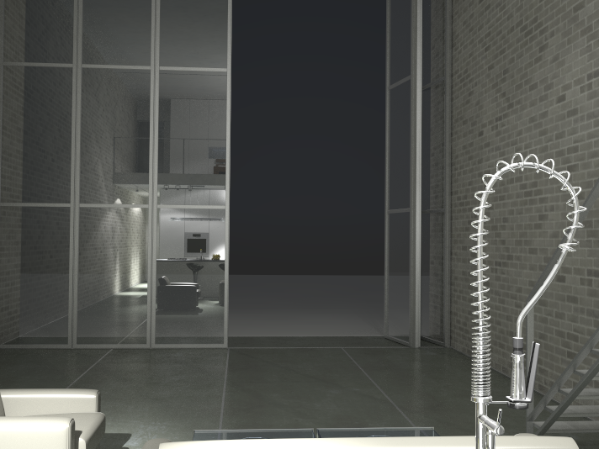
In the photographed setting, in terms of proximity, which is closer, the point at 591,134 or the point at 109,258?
the point at 591,134

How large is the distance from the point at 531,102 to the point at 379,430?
4390 mm

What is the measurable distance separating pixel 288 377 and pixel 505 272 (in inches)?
110

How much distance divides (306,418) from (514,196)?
12.0ft

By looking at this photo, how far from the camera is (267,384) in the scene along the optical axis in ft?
26.3

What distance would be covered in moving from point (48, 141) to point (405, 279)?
551cm

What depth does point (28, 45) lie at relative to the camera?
10.5 m

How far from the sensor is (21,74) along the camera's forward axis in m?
10.5

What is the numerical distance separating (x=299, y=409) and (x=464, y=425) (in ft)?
4.98

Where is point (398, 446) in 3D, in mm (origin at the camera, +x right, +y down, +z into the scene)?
(417, 936, 3150)

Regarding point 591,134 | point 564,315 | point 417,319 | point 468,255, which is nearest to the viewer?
point 591,134

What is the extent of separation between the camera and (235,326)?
13274mm

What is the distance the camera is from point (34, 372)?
8.66 m

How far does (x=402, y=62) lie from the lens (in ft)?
37.2

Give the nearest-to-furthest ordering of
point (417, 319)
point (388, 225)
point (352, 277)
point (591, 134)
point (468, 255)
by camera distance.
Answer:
point (591, 134)
point (468, 255)
point (417, 319)
point (388, 225)
point (352, 277)

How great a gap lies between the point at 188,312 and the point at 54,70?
3911mm

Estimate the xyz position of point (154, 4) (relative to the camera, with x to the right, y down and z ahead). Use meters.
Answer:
(-2.07, -3.14, 10.65)

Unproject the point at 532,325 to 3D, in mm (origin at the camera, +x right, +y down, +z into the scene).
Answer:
(1767, 767, 5633)

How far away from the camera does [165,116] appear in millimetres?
10650

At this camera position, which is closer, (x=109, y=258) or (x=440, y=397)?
(x=440, y=397)

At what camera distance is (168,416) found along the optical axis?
655 centimetres

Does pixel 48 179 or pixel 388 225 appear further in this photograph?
pixel 388 225

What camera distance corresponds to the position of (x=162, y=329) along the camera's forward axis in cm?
1059
